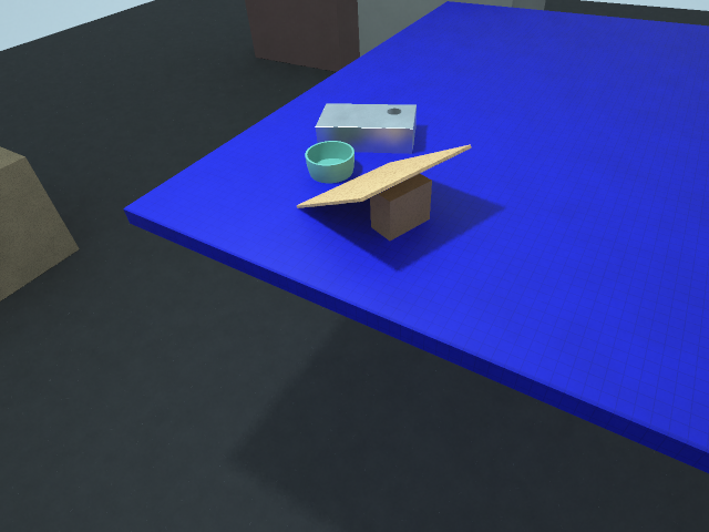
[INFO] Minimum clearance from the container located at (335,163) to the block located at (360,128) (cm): 2.4 cm
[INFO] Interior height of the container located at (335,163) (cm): 2.7 cm
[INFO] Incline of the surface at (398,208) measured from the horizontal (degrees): 90 degrees
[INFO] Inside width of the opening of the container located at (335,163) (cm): 6.7 cm
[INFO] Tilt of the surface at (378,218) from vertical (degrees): 0 degrees
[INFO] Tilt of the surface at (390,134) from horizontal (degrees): 90 degrees
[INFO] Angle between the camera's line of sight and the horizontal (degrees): 42 degrees
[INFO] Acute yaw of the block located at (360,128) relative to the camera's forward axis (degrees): 78 degrees
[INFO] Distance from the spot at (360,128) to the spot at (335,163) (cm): 6.8 cm
